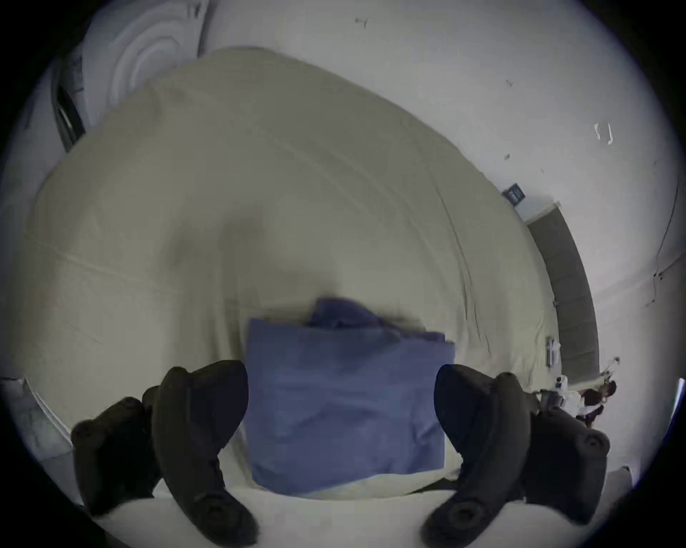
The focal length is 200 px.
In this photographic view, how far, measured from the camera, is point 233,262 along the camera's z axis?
0.18 metres

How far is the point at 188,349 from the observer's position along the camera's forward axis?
0.457ft

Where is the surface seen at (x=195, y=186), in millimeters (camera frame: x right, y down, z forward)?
(-175, -106, 184)

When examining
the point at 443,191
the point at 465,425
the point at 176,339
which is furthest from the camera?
the point at 443,191

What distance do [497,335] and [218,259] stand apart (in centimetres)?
52.4

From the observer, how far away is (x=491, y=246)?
48.2 centimetres

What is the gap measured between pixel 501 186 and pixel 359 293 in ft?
4.24

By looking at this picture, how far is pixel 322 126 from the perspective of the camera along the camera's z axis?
12.59 inches

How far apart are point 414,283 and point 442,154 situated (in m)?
0.60

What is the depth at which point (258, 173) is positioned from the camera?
0.744ft

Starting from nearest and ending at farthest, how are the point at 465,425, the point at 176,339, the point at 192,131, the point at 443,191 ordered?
1. the point at 465,425
2. the point at 176,339
3. the point at 192,131
4. the point at 443,191

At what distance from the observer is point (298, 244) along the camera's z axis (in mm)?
221

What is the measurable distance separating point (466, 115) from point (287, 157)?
3.048 feet

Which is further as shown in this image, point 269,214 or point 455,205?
point 455,205

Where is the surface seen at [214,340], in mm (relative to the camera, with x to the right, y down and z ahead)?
(-116, 59, 154)

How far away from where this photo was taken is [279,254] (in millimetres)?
208

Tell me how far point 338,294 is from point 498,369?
40.3 cm

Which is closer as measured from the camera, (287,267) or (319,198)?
(287,267)

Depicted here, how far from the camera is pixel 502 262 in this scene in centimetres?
49.9

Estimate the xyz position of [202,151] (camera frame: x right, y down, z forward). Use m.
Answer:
(-0.192, -0.169, 0.199)

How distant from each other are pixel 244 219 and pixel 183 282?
9.3 centimetres

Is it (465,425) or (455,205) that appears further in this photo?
(455,205)

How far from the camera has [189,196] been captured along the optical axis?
6.99 inches
